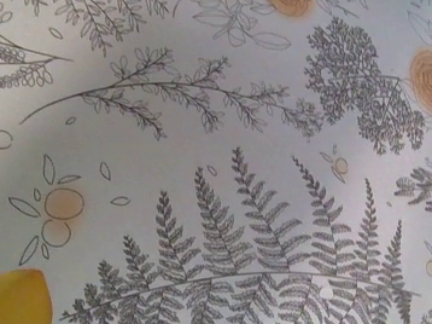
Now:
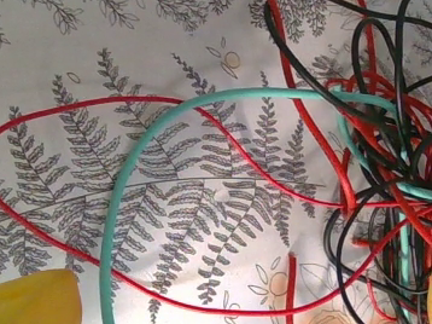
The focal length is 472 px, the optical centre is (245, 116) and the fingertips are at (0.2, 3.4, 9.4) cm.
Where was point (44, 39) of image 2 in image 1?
[192, 135]
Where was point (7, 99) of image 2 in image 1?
[159, 184]
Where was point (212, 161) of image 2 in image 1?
[320, 258]
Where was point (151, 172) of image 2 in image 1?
[267, 262]
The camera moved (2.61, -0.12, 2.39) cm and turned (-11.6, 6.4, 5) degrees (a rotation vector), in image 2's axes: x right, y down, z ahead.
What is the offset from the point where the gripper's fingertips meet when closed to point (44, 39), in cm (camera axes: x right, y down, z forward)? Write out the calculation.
Match in image 1: (192, 135)
Lens distortion: small
With the camera's turn undone = (192, 135) rotated by (11.6, -6.4, -5) degrees = (134, 45)
Disparity in x = 134 - 44 = 90 px
Pixels from centre = 134 - 245 = -111 px
Depth = (focal length * move right - pixels from centre * move ahead) / disparity = (472 * 2.61 - (-111) * 2.39) / 90 = (1231.92 - (-265.29)) / 90 = 1497.21 / 90 = 16.6 cm
Right of the camera = (x - centre x) * depth / focal length = (44 - 245) * 16.6 / 472 = -7.1 cm
Down from the camera = (y - centre y) * depth / focal length = (39 - 116) * 16.6 / 472 = -2.7 cm
From the fingertips = (right, down, depth) - fingertips = (-7.1, -2.7, 16.6) - (0.2, 3.4, 9.4) = (-7.3, -6.1, 7.2) cm
Would the fingertips close on that exact spot? no
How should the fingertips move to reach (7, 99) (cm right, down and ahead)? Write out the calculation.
Match in image 1: (159, 184)
Lens distortion: small
With the camera's turn undone = (159, 184) rotated by (11.6, -6.4, -5) degrees = (106, 98)
Disparity in x = 106 - 7 = 99 px
Pixels from centre = 106 - 245 = -139 px
Depth = (focal length * move right - pixels from centre * move ahead) / disparity = (472 * 2.61 - (-139) * 2.39) / 99 = (1231.92 - (-332.21)) / 99 = 1564.13 / 99 = 15.8 cm
Right of the camera = (x - centre x) * depth / focal length = (7 - 245) * 15.8 / 472 = -8.0 cm
Down from the camera = (y - centre y) * depth / focal length = (99 - 116) * 15.8 / 472 = -0.6 cm
From the fingertips = (right, down, depth) - fingertips = (-8.0, -0.6, 15.8) - (0.2, 3.4, 9.4) = (-8.2, -4.0, 6.4) cm
Would the fingertips close on that exact spot? no
